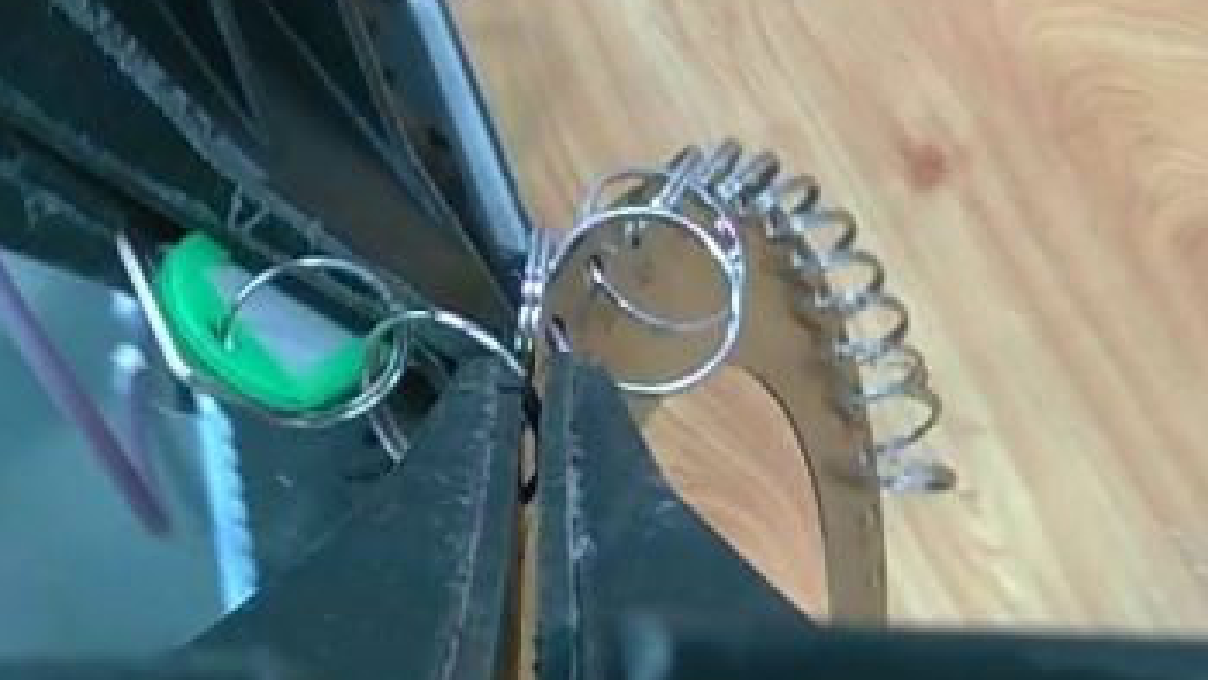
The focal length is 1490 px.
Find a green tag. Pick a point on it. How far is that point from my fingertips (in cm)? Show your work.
Where the fingertips would meet: at (471, 399), depth ≈ 14.9 cm
Green tag: at (284, 357), depth ≈ 15.0 cm
Forward = object depth - fingertip depth = 15.0 - 14.9 = 0.1 cm
Right of the fingertips ≈ -1.9 cm
Down from the fingertips ≈ -0.4 cm
Straight-line distance = sqrt(forward^2 + right^2 + down^2) = sqrt(0.1^2 + (-1.9)^2 + (-0.4)^2) = 1.9 cm
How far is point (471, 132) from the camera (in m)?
0.52
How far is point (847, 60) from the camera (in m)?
0.46
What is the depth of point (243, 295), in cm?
15.2
